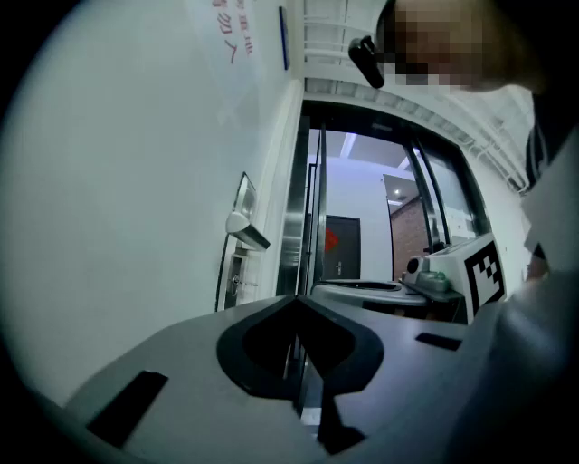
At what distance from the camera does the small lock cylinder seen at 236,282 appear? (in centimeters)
roughly 22.6 centimeters
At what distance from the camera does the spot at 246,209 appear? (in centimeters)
roughly 26.6 centimeters
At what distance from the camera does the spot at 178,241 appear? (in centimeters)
roughly 11.8 centimeters
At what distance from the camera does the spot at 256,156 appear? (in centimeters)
roughly 28.7 centimeters
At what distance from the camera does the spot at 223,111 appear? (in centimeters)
roughly 14.1 centimeters
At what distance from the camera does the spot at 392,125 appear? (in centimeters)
roughly 93.3 centimeters
